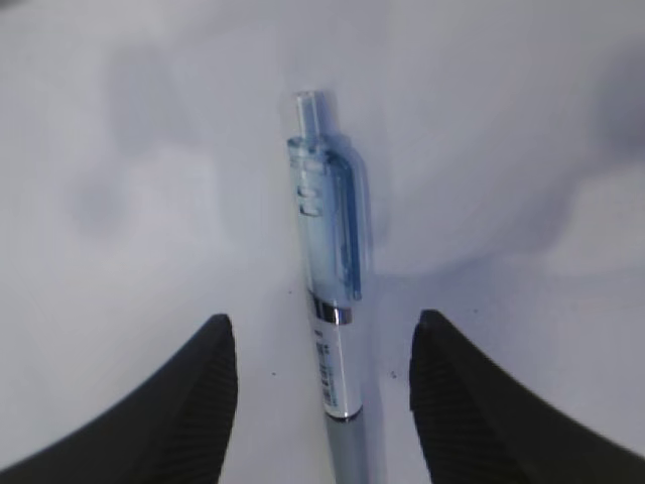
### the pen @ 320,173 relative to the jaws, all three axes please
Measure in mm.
Move 1 mm to the right, 33 mm up and 18 mm forward.

